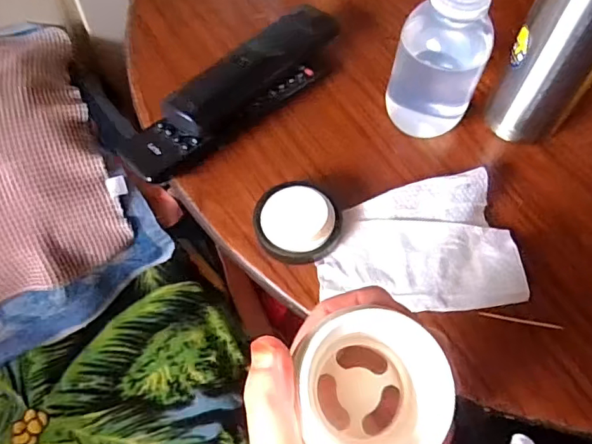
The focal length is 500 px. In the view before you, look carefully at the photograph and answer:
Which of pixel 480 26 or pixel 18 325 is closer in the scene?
pixel 480 26

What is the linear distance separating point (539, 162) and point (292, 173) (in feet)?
0.693

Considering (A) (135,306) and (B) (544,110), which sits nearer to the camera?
(B) (544,110)

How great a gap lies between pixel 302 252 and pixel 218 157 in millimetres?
118

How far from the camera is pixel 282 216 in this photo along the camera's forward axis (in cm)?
37.0

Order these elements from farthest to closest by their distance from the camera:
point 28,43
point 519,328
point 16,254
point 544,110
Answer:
point 28,43
point 16,254
point 544,110
point 519,328

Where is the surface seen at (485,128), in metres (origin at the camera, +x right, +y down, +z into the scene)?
(0.170, -0.084, 0.449)

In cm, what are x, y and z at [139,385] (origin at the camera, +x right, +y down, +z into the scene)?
(-18.4, 19.3, 59.1)

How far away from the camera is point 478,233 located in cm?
38.3

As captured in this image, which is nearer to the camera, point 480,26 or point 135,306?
point 480,26

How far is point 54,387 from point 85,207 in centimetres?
21.1

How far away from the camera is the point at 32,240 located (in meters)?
0.552

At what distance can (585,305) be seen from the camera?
1.188 feet

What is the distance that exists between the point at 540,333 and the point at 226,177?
0.853 feet

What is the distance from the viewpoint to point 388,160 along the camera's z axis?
42.6 centimetres

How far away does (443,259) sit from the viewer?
37.2 centimetres

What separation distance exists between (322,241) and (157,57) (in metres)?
0.253

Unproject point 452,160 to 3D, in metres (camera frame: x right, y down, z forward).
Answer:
(0.134, -0.053, 0.431)

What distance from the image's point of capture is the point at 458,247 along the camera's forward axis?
37.5cm

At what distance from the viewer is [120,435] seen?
568mm

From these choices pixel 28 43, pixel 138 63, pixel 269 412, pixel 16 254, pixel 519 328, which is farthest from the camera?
pixel 28 43

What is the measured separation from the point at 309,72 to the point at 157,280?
34.1 cm

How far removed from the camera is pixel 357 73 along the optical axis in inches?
18.86
